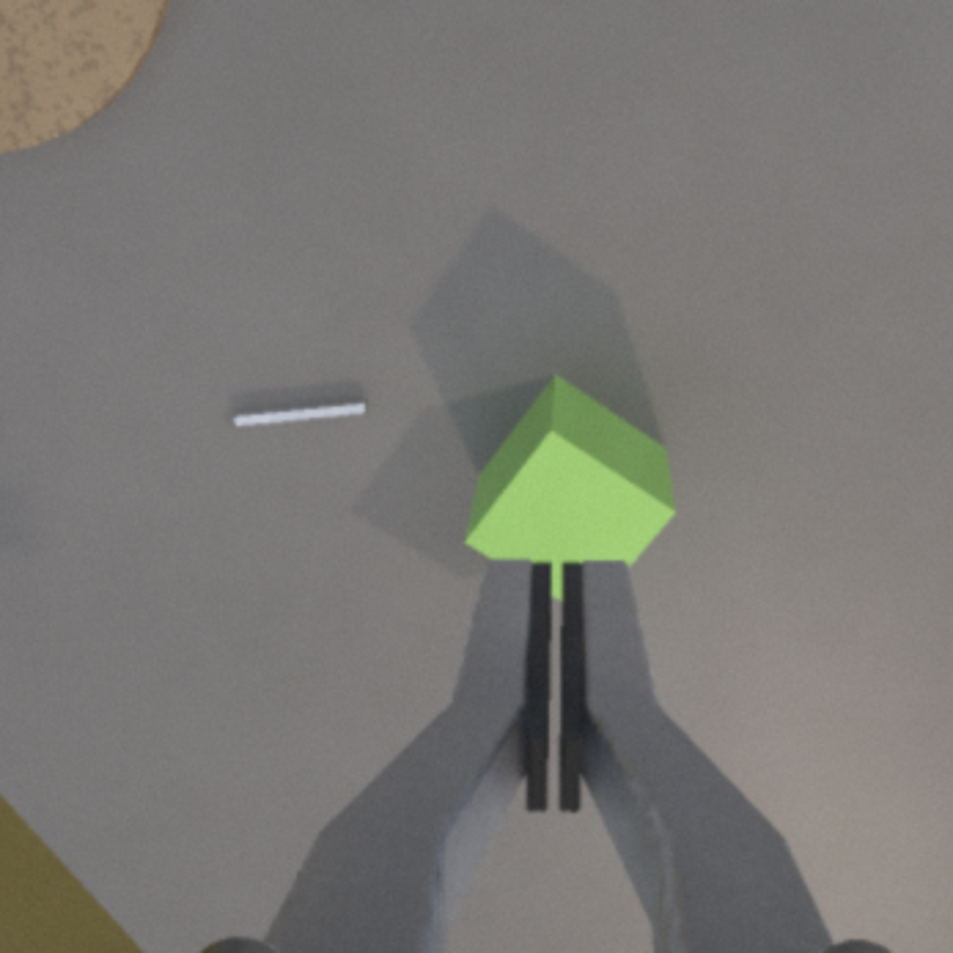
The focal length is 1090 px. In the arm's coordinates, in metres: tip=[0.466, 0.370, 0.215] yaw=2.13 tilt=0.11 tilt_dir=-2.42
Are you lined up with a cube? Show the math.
Cube: at (572, 487)
Going straight down, the gripper lands at: (573, 262)
Offset right in the image ≈ 0.001 m
Offset up in the image ≈ -0.040 m
Image right, in the arm's axes = (cos(yaw), sin(yaw)) = (cos(2.13), sin(2.13)) = (-0.531, 0.848)
Image up, in the arm's axes = (-sin(yaw), cos(yaw)) = (-0.848, -0.531)
Move = offset right × image right + offset up × image up = 0.001 × (-0.531, 0.848) + (-0.040) × (-0.848, -0.531) = (0.033, 0.022) m
New position = tip + move = (0.466, 0.370) + (0.033, 0.022) = (0.499, 0.392) m
Distance to move = √(0.033² + 0.022²) = 0.040 m
Lined up (within 0.02 m)? 0.040 ≥ 0.02, so no
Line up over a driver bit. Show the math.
Driver bit: at (300, 410)
Going straight down, the gripper lands at: (573, 262)
Offset right in the image ≈ -0.064 m
Offset up in the image ≈ -0.037 m
Image right, in the arm's axes = (cos(yaw), sin(yaw)) = (cos(2.13), sin(2.13)) = (-0.531, 0.848)
Image up, in the arm's axes = (-sin(yaw), cos(yaw)) = (-0.848, -0.531)
Move = offset right × image right + offset up × image up = -0.064 × (-0.531, 0.848) + (-0.037) × (-0.848, -0.531) = (0.065, -0.035) m
New position = tip + move = (0.466, 0.370) + (0.065, -0.035) = (0.531, 0.335) m
Distance to move = √(0.065² + (-0.035)²) = 0.074 m
Lined up already (within 0.02 m)? 0.074 ≥ 0.02, so no
